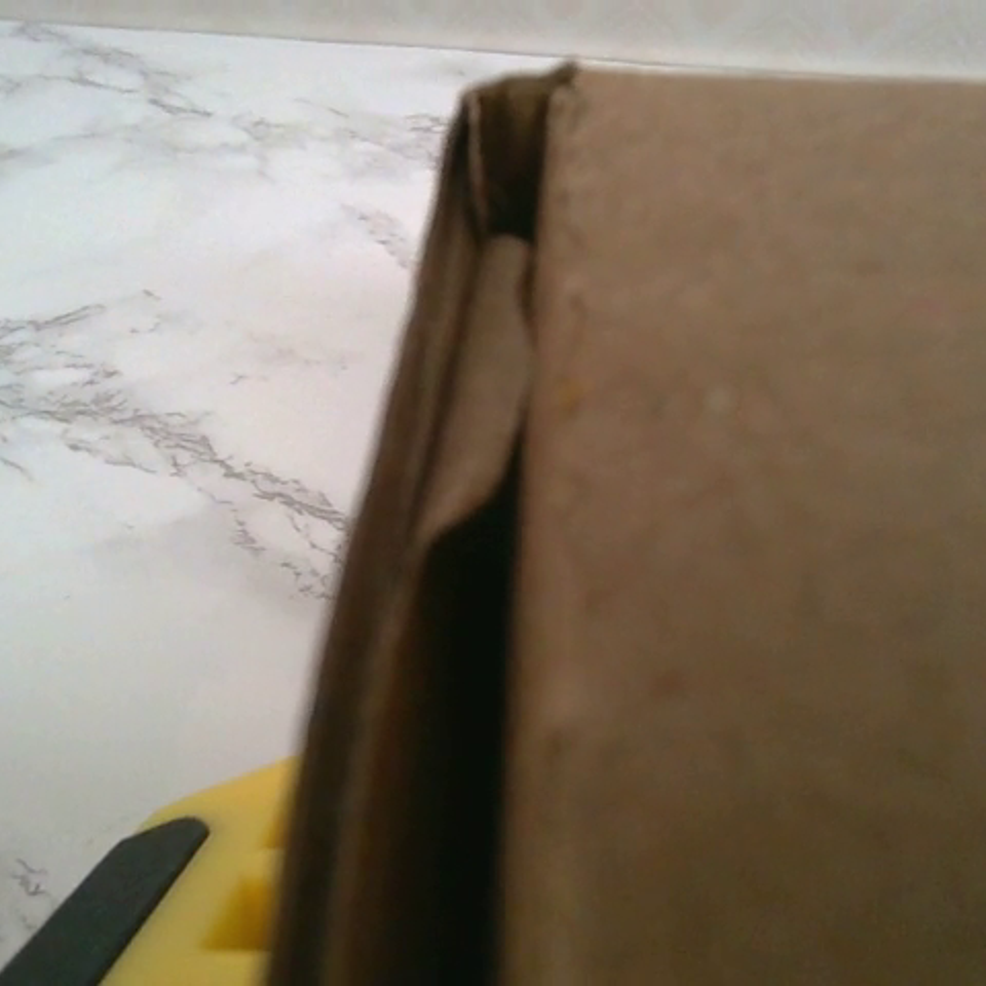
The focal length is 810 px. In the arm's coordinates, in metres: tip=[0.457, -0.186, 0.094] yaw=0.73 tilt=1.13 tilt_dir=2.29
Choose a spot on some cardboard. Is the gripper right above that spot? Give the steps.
Cardboard: pixel (855, 333)
Where the gripper would land: (506, 868)
Error right in the image ≈ 0.023 m
Error up in the image ≈ 0.011 m
Image right, in the arm's axes = (cos(yaw), sin(yaw)) = (cos(0.73), sin(0.73)) = (0.745, 0.667)
Image up, in the arm's axes = (-sin(yaw), cos(yaw)) = (-0.667, 0.745)
Move = error right · image right + error up · image up = 0.023 · (0.745, 0.667) + 0.011 · (-0.667, 0.745) = (0.010, 0.024) m
Goal = tip + move = (0.457, -0.186) + (0.010, 0.024) = (0.467, -0.162) m
Distance to move = √(0.010² + 0.024²) = 0.026 m
Lined up (within 0.02 m)? 0.026 ≥ 0.02, so no
